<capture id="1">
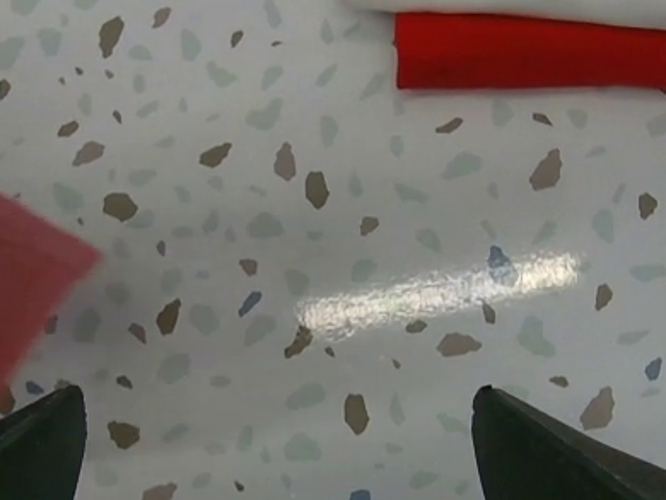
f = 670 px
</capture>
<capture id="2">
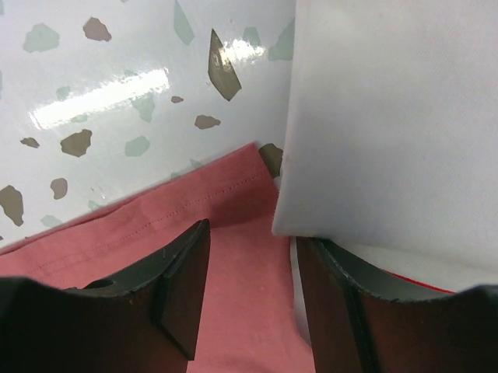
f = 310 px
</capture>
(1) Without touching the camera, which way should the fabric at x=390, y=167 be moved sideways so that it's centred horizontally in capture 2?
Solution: Left.
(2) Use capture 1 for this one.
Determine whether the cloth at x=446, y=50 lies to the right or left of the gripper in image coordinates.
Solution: Right.
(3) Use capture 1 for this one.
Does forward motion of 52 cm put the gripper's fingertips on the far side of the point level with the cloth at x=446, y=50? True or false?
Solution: True.
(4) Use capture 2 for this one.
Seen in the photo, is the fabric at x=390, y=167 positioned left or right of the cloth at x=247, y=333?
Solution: Right.
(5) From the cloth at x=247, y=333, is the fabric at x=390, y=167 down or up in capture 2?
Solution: Up.
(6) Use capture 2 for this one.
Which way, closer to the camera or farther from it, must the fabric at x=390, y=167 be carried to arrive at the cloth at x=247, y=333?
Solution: Farther.
